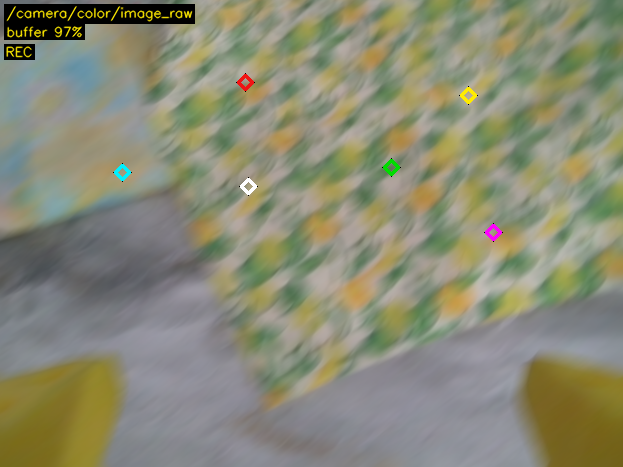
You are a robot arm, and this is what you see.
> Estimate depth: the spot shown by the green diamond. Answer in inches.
12.6in
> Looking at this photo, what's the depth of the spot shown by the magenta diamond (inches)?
11.6in
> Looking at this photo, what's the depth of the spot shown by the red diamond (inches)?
13.5in
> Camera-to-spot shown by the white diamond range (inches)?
12.2in
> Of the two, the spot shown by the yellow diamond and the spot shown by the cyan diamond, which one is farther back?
the spot shown by the yellow diamond
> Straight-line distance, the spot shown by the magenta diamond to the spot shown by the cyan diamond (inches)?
10.9in
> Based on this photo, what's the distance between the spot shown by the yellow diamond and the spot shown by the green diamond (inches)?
3.9in
